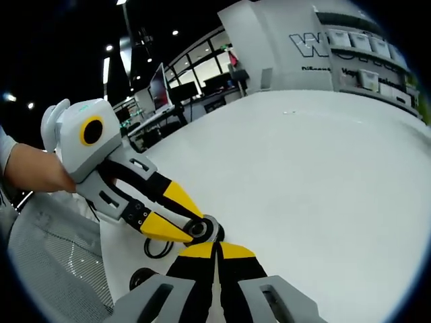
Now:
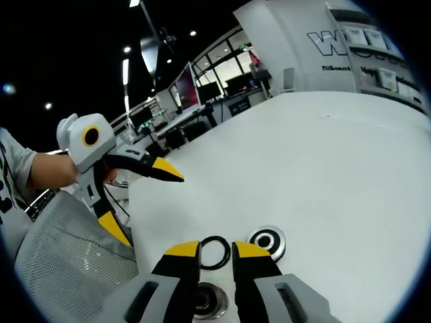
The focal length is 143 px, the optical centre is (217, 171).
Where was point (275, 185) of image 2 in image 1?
[224, 179]
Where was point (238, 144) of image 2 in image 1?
[200, 142]
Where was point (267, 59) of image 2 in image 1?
[246, 60]
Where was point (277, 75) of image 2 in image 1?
[255, 75]
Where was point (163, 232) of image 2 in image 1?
hidden
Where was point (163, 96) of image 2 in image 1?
[142, 96]
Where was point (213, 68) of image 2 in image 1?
[192, 68]
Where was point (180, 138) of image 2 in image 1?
[156, 137]
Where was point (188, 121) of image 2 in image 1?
[159, 121]
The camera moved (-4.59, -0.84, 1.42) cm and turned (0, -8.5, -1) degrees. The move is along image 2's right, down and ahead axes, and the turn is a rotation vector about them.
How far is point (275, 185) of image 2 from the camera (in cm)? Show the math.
In image 1: (224, 179)
Lens distortion: too large to triangulate
Depth by eye ≈ 20.5 cm
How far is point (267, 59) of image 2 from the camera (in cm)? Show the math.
In image 1: (246, 60)
Lens distortion: too large to triangulate
Depth by eye ≈ 164.4 cm
